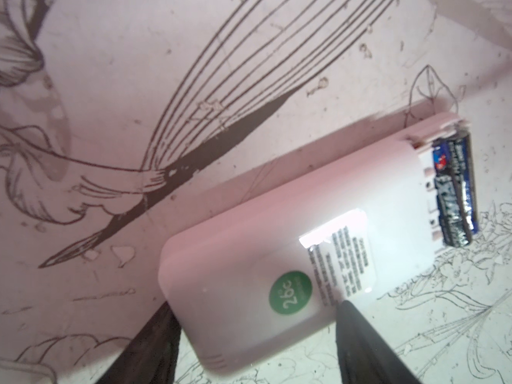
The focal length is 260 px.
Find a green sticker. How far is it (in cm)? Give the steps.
Position in the image: (289, 295)
Edge pixels: (273, 310), (307, 276)
Span in the image = √((307 − 273)² + (310 − 276)²) = 48 px
Physical span ≈ 1.5 cm
Depth = focal length × physical span ÷ span in the image = 260 × 1.5 ÷ 48 = 8.1 cm
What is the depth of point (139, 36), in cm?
7.7
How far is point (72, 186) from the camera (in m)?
0.080
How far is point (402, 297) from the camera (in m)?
0.128
